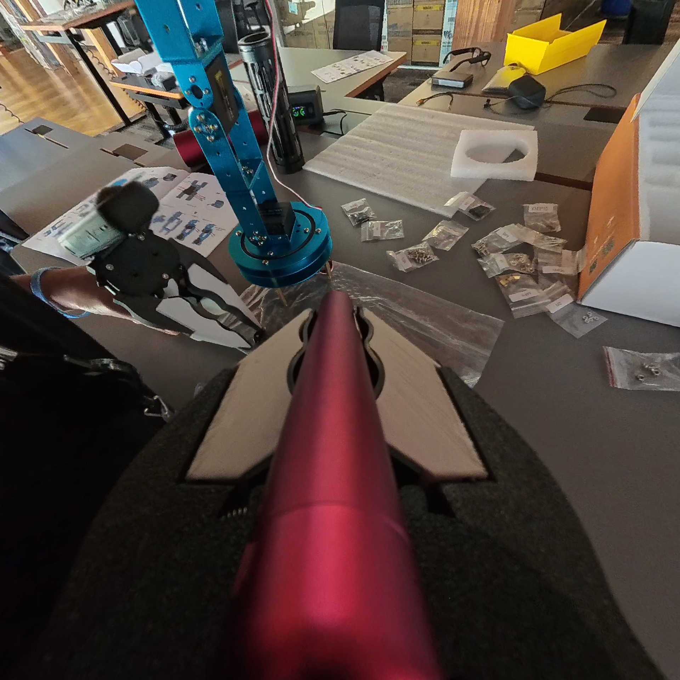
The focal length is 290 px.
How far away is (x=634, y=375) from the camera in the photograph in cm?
26.2

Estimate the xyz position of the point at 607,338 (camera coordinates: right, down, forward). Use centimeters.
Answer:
(26.8, -0.1, 28.5)

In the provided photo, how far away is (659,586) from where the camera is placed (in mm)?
191

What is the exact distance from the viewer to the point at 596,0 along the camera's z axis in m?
3.275

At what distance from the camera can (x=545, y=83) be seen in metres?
1.129

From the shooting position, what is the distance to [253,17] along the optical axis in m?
3.878

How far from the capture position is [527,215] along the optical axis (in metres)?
0.388

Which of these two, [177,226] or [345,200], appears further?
[177,226]

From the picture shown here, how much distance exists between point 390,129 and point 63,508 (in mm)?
705

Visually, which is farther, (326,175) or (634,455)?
(326,175)

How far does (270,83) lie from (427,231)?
0.334 m

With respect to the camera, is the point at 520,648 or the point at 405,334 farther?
the point at 405,334

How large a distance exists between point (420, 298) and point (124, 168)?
5.964 feet

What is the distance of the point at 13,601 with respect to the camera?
6.00 inches

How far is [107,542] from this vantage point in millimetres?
52

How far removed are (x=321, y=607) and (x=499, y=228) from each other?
1.425ft

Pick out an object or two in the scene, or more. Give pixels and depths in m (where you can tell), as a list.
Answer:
- open manual (184, 213): 0.522 m
- red screwdriver (331, 441): 0.059 m
- black cylinder (272, 103)
- foam sheet (404, 154): 0.513 m

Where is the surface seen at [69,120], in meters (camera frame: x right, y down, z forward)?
(-3.679, -2.985, 3.882)
